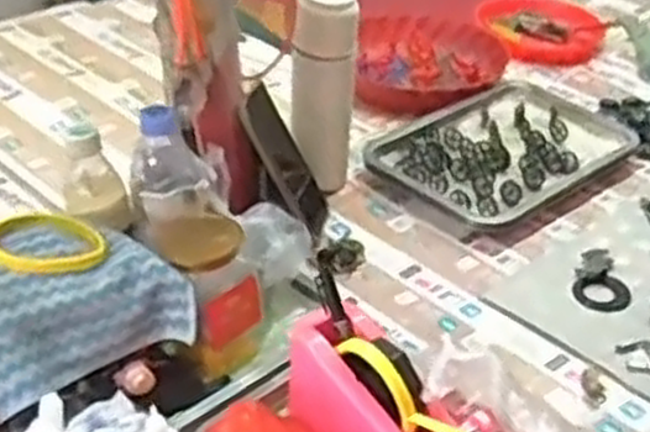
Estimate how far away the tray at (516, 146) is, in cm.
115.6
